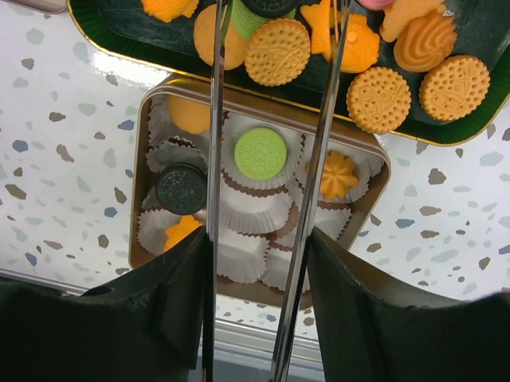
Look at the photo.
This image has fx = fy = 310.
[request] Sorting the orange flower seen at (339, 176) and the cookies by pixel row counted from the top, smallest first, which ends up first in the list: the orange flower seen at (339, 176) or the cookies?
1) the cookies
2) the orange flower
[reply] 1) the cookies
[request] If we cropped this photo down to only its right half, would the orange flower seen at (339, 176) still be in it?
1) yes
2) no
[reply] 1) yes
